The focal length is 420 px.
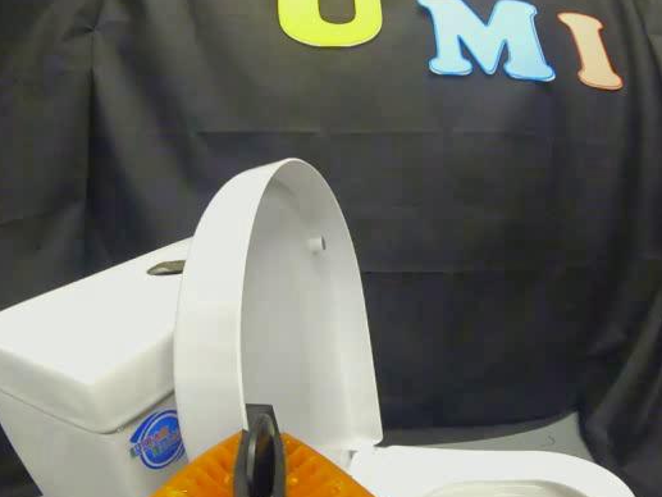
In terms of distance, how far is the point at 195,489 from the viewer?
3.78 inches

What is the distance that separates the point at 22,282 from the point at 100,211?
29.7cm

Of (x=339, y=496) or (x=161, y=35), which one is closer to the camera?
(x=339, y=496)

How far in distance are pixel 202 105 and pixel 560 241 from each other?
0.965 metres

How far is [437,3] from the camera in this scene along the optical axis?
0.922 meters

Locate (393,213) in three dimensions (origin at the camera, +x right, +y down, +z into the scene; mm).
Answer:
(148, -94, 969)

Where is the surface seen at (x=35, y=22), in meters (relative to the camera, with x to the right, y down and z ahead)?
(-0.667, -0.640, 0.667)

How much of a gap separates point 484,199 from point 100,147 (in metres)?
0.946

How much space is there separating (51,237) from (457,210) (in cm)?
94.1

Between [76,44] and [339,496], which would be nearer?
[339,496]

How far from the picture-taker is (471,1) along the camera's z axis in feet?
3.007

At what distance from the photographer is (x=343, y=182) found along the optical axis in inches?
37.98

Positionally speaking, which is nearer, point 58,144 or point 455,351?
point 58,144

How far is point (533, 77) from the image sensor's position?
0.924 metres

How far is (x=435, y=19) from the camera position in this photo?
3.036ft

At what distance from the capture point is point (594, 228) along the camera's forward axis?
3.116 feet

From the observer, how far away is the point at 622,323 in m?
0.951
